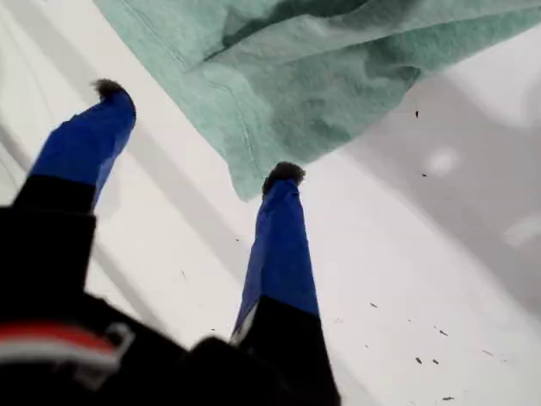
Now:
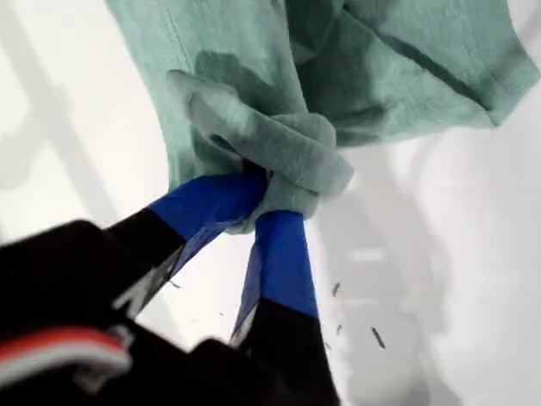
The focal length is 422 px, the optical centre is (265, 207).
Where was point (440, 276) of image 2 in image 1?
out of view
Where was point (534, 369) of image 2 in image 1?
out of view
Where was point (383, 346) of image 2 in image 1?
out of view
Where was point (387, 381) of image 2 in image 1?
out of view
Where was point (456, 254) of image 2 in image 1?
out of view
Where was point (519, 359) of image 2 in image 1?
out of view
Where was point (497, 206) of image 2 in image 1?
out of view
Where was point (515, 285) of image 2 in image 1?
out of view
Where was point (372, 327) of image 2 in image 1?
out of view
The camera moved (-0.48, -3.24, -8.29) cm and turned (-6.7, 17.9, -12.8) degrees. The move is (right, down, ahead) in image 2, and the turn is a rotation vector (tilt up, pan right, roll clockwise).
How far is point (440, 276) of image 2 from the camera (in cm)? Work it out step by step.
In image 1: out of view, so can't triangulate
Depth by eye ≈ 23.7 cm
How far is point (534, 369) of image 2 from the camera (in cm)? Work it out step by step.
In image 1: out of view, so can't triangulate
Depth by eye ≈ 24.5 cm
